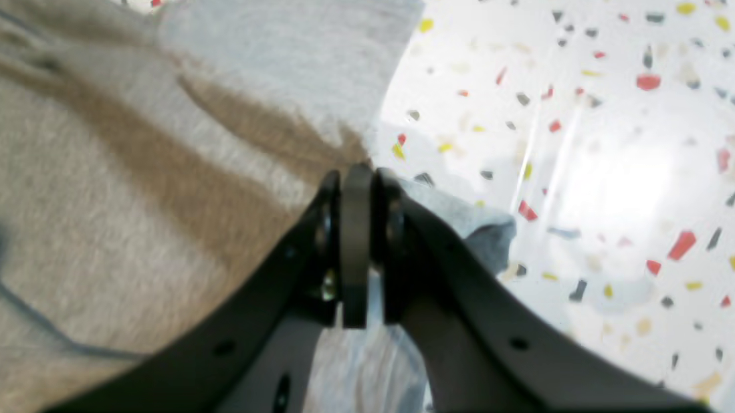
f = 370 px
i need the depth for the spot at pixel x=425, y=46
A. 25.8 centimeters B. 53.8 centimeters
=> A
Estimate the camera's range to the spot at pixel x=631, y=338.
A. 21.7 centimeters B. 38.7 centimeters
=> A
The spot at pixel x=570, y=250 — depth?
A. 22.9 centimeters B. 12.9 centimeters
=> A
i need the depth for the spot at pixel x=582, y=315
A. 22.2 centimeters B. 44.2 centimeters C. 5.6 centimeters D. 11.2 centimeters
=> A
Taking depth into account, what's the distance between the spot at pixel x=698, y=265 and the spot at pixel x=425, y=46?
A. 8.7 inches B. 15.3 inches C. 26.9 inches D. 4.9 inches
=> A
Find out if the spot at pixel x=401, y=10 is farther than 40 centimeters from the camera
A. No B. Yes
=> A
